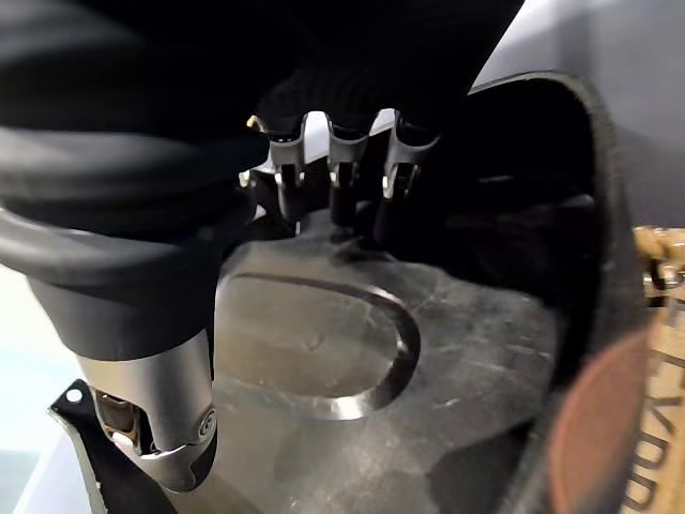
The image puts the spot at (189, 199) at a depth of 2in.
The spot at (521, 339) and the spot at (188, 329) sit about 4in from each other.
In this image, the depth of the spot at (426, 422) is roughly 5in.
